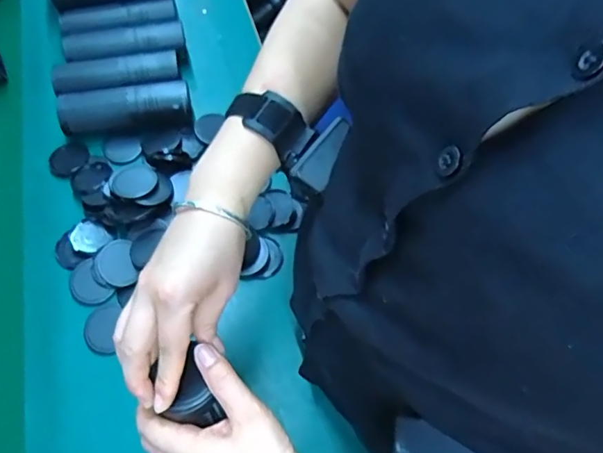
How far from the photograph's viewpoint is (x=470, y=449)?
0.318 metres

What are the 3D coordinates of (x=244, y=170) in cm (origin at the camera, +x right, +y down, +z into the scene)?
(-4.2, -4.1, 36.4)

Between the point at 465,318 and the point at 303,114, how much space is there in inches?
9.24

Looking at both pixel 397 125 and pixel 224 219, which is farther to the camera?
pixel 224 219

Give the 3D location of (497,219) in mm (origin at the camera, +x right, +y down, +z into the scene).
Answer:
(67, -3, 179)

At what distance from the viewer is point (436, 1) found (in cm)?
19.9

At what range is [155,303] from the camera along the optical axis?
32.9 centimetres

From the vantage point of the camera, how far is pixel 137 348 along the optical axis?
0.332m

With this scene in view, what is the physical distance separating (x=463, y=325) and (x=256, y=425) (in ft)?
0.637

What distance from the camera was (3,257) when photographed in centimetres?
82.1

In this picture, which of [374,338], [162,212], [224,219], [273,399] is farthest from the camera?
[162,212]

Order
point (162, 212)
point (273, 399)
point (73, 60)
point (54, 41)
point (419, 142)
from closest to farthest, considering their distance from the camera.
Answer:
point (419, 142) → point (273, 399) → point (162, 212) → point (73, 60) → point (54, 41)

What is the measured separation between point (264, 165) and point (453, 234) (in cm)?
20.1

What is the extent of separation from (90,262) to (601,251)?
1.683 feet

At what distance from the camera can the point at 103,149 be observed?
2.051 feet

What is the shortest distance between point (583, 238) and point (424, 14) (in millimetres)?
106

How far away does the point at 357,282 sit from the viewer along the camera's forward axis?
28.9 cm

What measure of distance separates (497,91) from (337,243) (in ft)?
0.526

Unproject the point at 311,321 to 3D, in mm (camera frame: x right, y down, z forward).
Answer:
(7, 70, 395)

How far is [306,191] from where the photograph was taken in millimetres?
375

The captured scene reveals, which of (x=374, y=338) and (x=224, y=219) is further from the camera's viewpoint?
(x=224, y=219)

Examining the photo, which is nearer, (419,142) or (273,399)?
(419,142)

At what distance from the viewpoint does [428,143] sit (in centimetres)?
20.1
